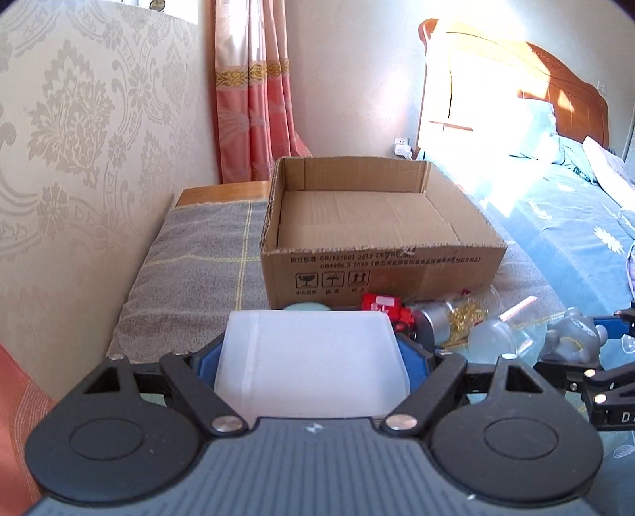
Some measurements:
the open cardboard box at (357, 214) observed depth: 16 in
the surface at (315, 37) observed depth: 42 in
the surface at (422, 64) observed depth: 46 in
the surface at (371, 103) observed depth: 52 in
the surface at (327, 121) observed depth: 54 in
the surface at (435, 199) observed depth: 17 in
